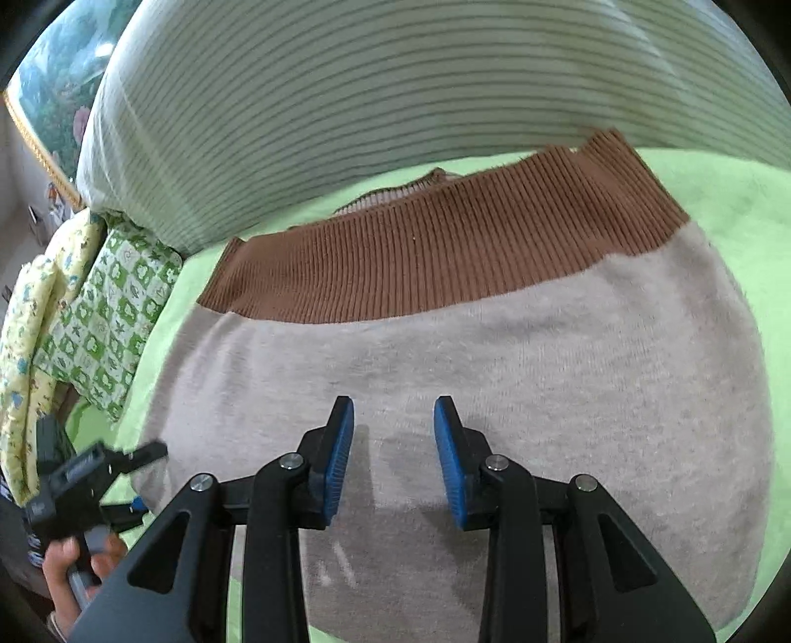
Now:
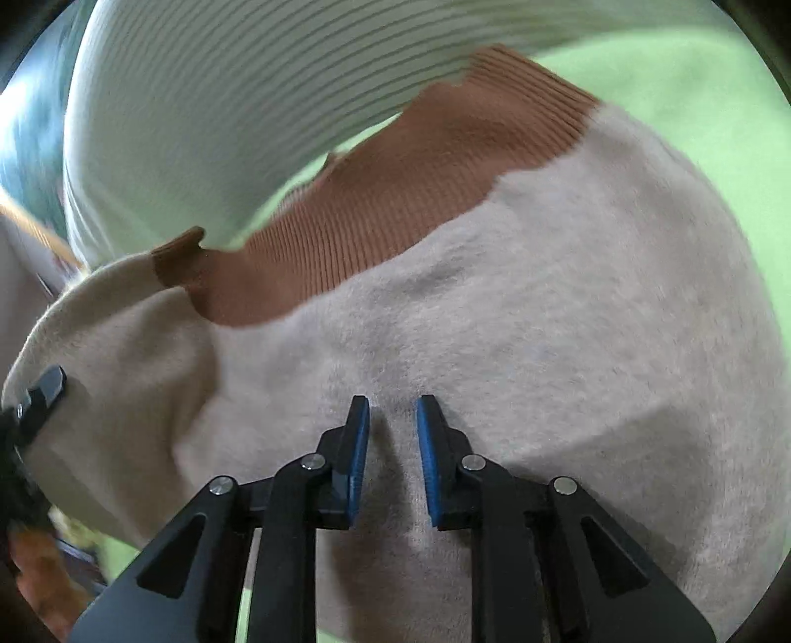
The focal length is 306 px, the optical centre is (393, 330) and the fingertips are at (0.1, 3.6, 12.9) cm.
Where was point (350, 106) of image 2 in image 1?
[457, 128]
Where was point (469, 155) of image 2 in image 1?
[576, 222]
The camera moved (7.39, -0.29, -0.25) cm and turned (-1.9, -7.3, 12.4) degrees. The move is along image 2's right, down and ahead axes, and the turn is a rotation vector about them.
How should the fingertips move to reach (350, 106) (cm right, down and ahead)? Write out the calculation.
Same point in image 1: (457, 128)
Lens distortion: too large to triangulate
Depth ~ 18.7 cm
Right of the camera ~ -3.4 cm
Down from the camera ~ -17.3 cm
Offset = (right, down, depth) - fingertips = (-3.4, -17.3, 18.7) - (0.1, 3.6, 12.9) = (-3.5, -20.9, 5.8) cm
If I closed now, would that point be between the fingertips? no
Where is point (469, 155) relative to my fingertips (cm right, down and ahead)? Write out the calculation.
Same point in image 1: (576, 222)
Lens distortion: too large to triangulate
Depth ~ 14.4 cm
Right of the camera ~ 4.2 cm
Down from the camera ~ -9.6 cm
Offset = (right, down, depth) - fingertips = (4.2, -9.6, 14.4) - (0.1, 3.6, 12.9) = (4.1, -13.2, 1.5) cm
If I closed now, would that point be between the fingertips? no
